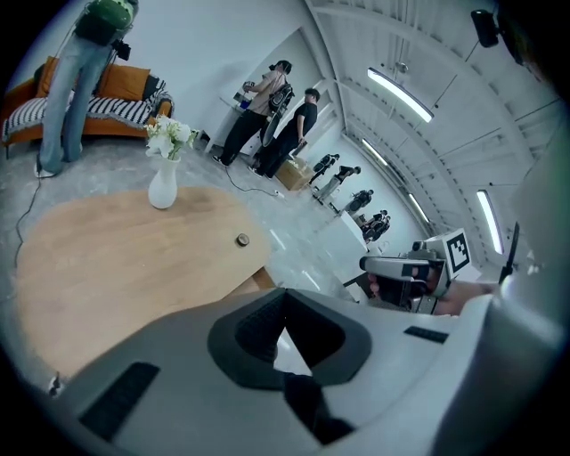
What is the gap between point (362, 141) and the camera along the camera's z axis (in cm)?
396.6

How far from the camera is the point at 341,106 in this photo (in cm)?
331.5

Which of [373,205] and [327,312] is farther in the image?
[373,205]

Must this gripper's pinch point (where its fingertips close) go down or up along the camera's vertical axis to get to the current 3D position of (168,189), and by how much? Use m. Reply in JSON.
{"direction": "up", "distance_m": 0.172}

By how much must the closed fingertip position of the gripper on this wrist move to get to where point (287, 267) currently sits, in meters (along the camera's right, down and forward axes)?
(0.020, 0.399, 1.260)

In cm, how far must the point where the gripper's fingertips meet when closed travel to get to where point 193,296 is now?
37.1

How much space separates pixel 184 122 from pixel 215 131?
1.729 feet

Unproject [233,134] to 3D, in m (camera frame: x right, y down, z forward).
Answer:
(-0.666, -1.191, 1.513)

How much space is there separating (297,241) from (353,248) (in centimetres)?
107.9

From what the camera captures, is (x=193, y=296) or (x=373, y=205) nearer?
(x=193, y=296)

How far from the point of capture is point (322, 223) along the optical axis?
10.597 feet

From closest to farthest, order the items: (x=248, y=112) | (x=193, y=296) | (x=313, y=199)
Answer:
(x=193, y=296), (x=248, y=112), (x=313, y=199)

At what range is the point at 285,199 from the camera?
2554 millimetres

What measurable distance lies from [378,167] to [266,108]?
482.0cm

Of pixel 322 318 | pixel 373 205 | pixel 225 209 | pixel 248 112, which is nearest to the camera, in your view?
pixel 322 318

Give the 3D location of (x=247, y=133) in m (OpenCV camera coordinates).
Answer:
(-0.488, -1.196, 1.530)

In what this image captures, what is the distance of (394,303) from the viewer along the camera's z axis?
0.185 meters

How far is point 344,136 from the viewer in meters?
4.479

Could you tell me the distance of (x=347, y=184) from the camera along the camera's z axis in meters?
4.937

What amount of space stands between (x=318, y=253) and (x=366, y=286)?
2.972 ft

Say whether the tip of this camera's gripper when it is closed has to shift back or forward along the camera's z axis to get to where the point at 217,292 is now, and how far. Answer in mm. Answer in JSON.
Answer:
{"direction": "forward", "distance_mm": 263}

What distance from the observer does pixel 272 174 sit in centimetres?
259.8

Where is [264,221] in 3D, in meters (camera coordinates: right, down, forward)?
(-0.247, -0.039, 1.610)

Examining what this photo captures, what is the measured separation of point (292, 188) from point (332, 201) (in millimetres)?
2815

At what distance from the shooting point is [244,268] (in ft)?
1.644

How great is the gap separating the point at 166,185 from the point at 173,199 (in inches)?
2.91

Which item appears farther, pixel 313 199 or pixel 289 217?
pixel 313 199
